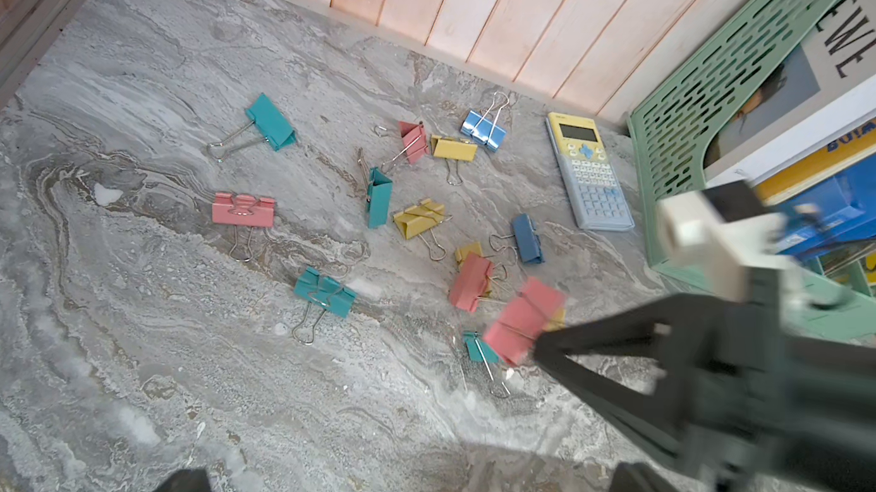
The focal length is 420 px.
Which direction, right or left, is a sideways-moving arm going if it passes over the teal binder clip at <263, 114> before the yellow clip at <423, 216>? right
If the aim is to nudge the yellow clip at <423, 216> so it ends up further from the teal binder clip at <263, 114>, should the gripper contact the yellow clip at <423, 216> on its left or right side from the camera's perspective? left
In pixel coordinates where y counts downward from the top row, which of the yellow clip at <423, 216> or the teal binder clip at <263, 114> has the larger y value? the yellow clip
